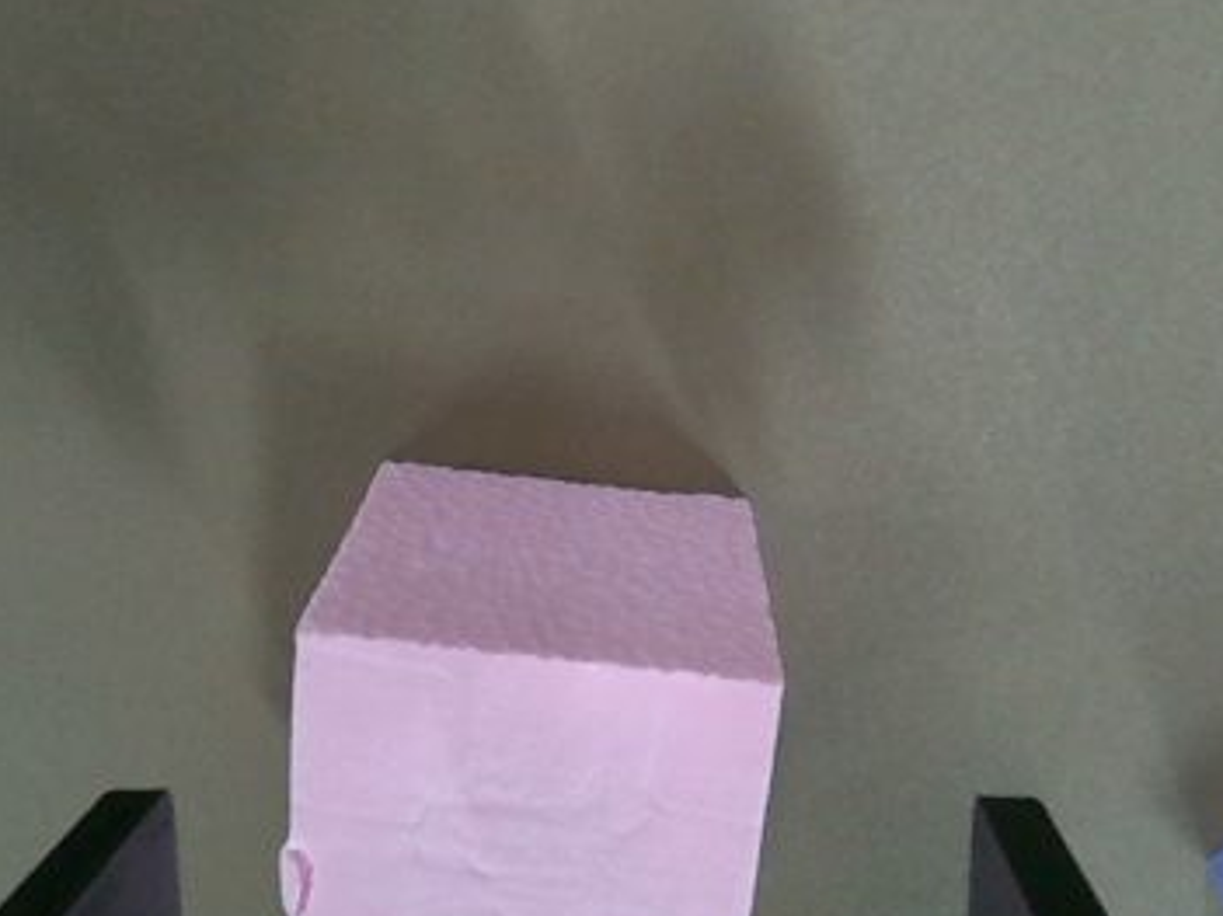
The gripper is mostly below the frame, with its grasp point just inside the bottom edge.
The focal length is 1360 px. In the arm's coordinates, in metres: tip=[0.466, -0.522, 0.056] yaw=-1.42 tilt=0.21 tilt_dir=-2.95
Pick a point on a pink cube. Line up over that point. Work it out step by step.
Pink cube: pixel (534, 785)
Spot straight below the gripper: (574, 867)
Error right in the image ≈ -0.004 m
Error up in the image ≈ 0.013 m
Image right, in the arm's axes = (cos(yaw), sin(yaw)) = (cos(-1.42), sin(-1.42)) = (0.150, -0.989)
Image up, in the arm's axes = (-sin(yaw), cos(yaw)) = (0.989, 0.150)
Move = error right × image right + error up × image up = -0.004 × (0.150, -0.989) + 0.013 × (0.989, 0.150) = (0.012, 0.006) m
Goal = tip + move = (0.466, -0.522) + (0.012, 0.006) = (0.478, -0.516) m
Length of the move = √(0.012² + 0.006²) = 0.013 m
Lined up already (within 0.02 m)? 0.013 < 0.02, so yes
